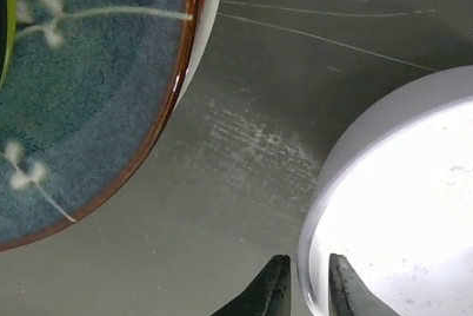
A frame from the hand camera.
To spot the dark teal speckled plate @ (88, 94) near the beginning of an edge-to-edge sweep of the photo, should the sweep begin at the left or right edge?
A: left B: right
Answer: A
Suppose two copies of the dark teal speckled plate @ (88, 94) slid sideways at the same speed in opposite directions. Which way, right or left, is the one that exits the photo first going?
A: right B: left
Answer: B
